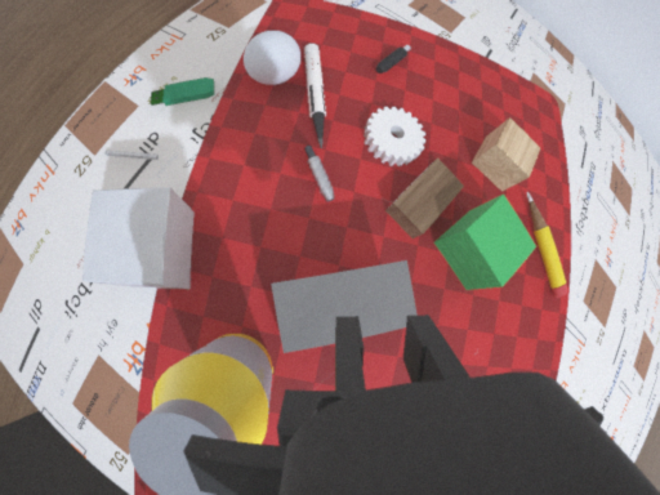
**How far from the camera would you say the bottle seen at (213, 389) is (cm)? A rough figure will do. Format: JSON**
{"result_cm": 9}

**What's the distance to the cube seen at (486, 245) from the camera position (cm)? A rough figure will do. Format: JSON**
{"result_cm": 18}

**Is it the case that the block seen at (343, 295) lies farther from the camera than the plug seen at (320, 174)? Format: JSON**
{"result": false}

**I need the actual distance from the cube seen at (486, 245) to the bottle seen at (213, 389), not the on-screen one. Give it in cm. A rough figure will do. Format: JSON**
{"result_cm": 17}

